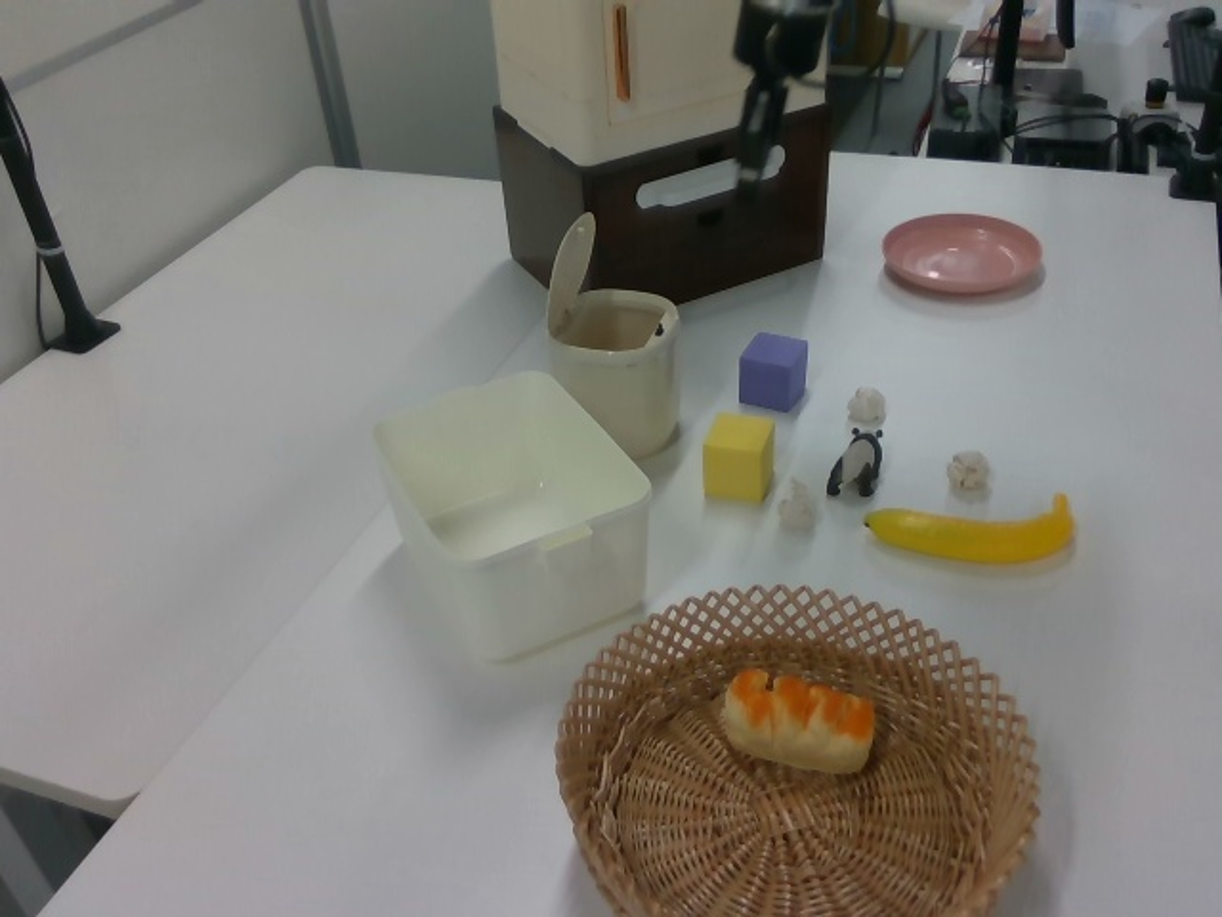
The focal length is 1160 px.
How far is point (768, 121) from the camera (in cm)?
100.3
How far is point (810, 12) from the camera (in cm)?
95.3
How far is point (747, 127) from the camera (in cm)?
97.8
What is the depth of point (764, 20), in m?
0.950
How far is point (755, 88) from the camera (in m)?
0.981
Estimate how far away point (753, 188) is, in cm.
105.7
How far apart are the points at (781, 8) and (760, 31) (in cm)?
2.4
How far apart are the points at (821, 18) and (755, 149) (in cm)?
11.8
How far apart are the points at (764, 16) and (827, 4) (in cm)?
5.1
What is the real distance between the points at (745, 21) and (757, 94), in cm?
5.9
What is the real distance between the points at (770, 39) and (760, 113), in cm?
5.9
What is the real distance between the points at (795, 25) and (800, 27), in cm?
0.5
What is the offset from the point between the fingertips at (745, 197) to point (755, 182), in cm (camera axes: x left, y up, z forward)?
-0.7, 1.0, -1.9
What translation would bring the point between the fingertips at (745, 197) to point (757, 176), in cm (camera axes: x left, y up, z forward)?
-0.8, 1.4, -2.2
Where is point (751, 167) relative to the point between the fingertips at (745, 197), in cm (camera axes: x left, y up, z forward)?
-0.1, 2.0, -3.4
